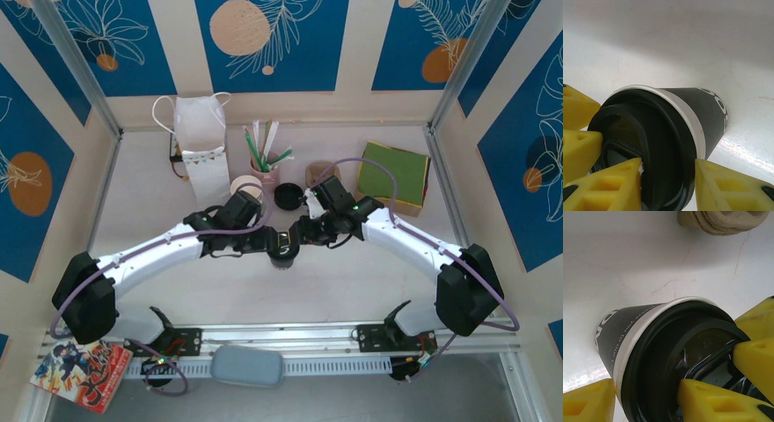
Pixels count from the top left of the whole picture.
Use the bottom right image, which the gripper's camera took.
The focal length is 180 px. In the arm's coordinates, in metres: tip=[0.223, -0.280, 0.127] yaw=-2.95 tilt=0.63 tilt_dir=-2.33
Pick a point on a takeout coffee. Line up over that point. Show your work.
Takeout coffee: at (635, 344)
Spot straight below the gripper: (647, 387)
Offset right in the image ≈ -0.005 m
Offset up in the image ≈ 0.023 m
Image right, in the arm's axes = (cos(yaw), sin(yaw)) = (cos(-2.95), sin(-2.95)) = (-0.982, -0.190)
Image up, in the arm's axes = (-sin(yaw), cos(yaw)) = (0.190, -0.982)
Move = offset right * image right + offset up * image up = -0.005 * (-0.982, -0.190) + 0.023 * (0.190, -0.982) = (0.009, -0.022) m
New position = tip + move = (0.223, -0.280) + (0.009, -0.022) = (0.232, -0.302) m
Distance to move = sqrt(0.009^2 + (-0.022)^2) = 0.024 m
Lined up to begin with (within 0.02 m)? 0.024 >= 0.02, so no
